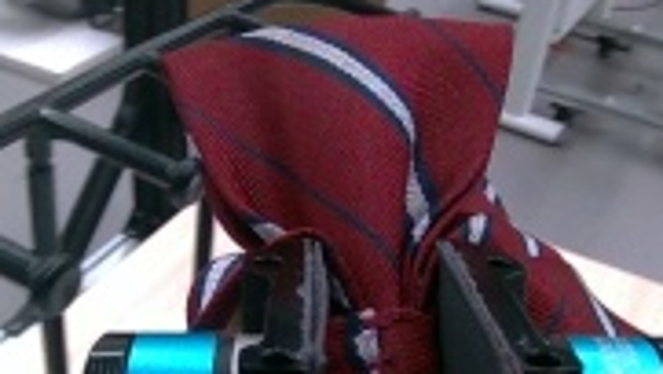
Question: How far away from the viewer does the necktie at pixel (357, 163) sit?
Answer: Roughly 0.11 m from the viewpoint.

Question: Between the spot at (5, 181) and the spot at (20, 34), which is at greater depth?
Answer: My answer is the spot at (20, 34).

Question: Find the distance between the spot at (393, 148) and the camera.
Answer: The spot at (393, 148) sits about 0.11 m away.

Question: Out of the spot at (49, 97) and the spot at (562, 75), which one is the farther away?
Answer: The spot at (562, 75), by depth.

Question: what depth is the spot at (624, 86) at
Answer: Somewhere near 2.23 m.

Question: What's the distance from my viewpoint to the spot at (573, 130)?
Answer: Roughly 2.03 m from the viewpoint.

